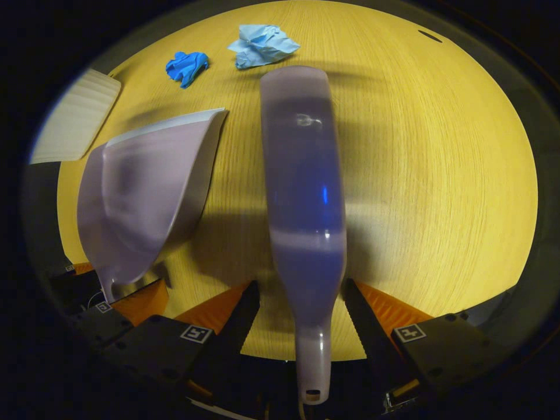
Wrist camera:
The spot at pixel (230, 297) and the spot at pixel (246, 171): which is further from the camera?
The spot at pixel (246, 171)
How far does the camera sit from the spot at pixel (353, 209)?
Around 125 mm
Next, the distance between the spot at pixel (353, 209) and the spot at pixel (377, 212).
Around 18 mm
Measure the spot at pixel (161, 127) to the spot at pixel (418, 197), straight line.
Around 251 mm
